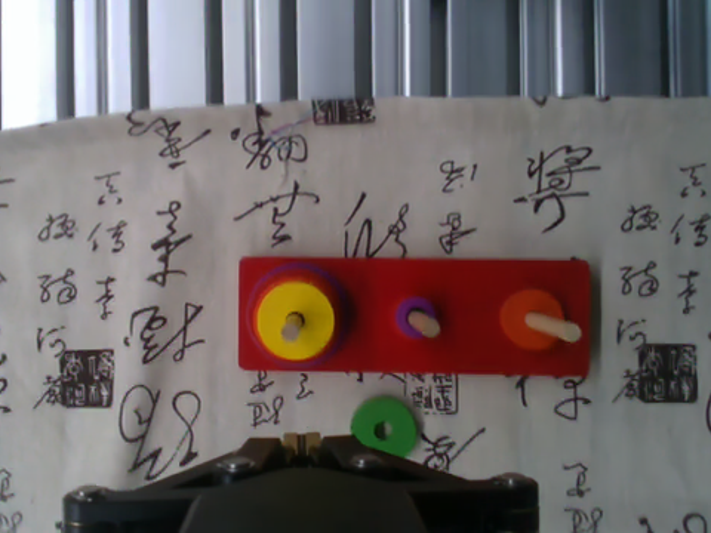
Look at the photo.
**Please tell me the depth of pixel (388, 59) as seen from the camera. (in millimetres)**
357 millimeters

**The cloth located at (12, 296) is how far from the camera (millimetres)?**
349 millimeters

**Next, the distance between pixel (277, 52) and the cloth located at (12, 296). (in millimetres)**
193 millimeters

**Please tell me the depth of pixel (374, 391) as seen from the camera. (in millimetres)**
358 millimeters

**What depth does the camera see pixel (277, 52) at (millimetres)?**
355 millimeters

